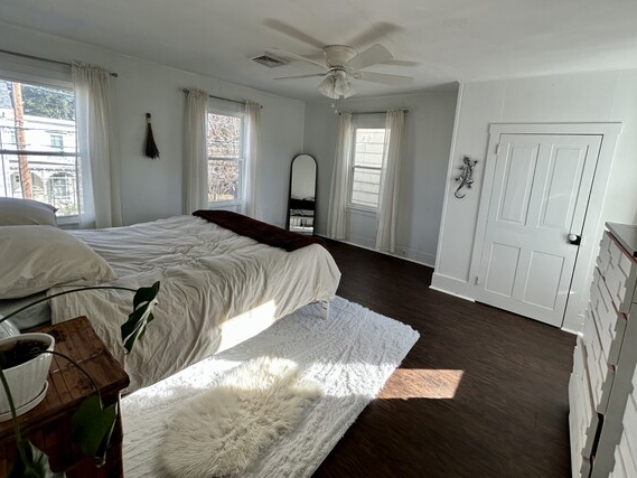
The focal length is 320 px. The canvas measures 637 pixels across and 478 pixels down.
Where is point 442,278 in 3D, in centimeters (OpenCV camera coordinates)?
(157, 49, 397)

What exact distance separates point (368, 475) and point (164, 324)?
1331mm

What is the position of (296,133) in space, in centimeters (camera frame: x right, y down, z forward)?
(-41, -198, 607)

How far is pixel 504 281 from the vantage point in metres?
3.48

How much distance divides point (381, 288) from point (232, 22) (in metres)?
3.06

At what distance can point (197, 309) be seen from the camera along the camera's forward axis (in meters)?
1.95

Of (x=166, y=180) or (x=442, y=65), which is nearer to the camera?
(x=442, y=65)

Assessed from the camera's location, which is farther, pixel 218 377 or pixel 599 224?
pixel 599 224

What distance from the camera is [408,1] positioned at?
6.26ft

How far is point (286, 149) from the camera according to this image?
5.97 meters

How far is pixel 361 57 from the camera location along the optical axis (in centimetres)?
229

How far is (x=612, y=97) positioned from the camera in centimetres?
273

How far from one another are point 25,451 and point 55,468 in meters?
0.49

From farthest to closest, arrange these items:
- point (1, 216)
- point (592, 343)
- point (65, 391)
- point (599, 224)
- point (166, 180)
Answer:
point (166, 180) > point (599, 224) > point (1, 216) > point (592, 343) > point (65, 391)

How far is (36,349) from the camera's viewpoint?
881 mm

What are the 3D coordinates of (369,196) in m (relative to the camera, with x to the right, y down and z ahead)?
(0.90, -0.73, 5.46)

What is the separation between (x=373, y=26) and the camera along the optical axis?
2303 millimetres

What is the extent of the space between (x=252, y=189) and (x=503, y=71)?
3.73 m

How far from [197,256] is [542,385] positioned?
276 centimetres

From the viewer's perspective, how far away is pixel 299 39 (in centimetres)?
271

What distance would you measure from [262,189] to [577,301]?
4676 millimetres

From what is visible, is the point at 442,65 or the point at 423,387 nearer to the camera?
the point at 423,387

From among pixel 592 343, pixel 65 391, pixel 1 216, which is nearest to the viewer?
pixel 65 391
